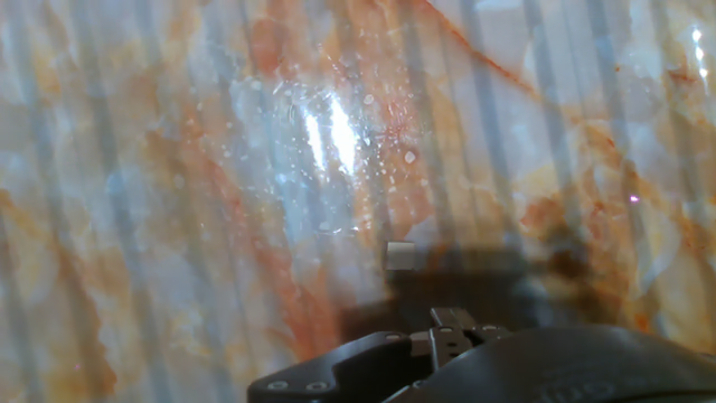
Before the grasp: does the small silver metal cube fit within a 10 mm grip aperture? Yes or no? No.
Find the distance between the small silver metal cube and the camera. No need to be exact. About 366 mm.
